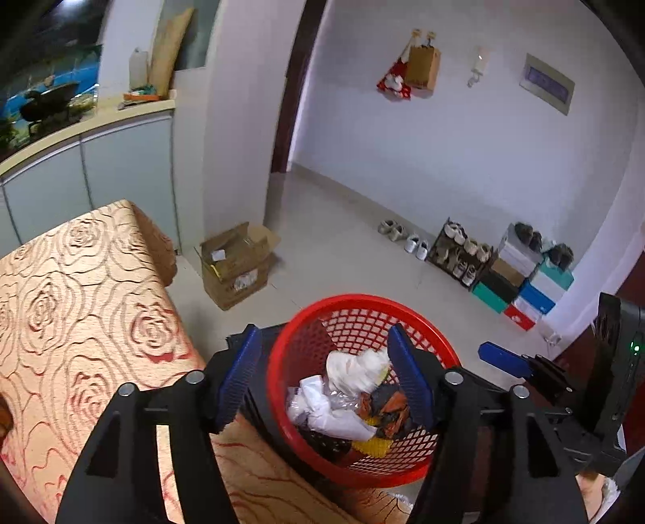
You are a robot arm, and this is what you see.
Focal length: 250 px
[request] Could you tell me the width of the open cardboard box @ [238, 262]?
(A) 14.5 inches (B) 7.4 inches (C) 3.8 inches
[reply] A
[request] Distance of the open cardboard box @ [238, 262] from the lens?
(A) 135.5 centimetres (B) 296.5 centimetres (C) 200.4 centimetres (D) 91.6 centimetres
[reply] D
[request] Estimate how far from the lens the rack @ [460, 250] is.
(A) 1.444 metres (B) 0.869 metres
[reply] A
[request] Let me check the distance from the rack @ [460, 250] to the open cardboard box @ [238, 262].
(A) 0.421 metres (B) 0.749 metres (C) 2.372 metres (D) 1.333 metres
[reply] D
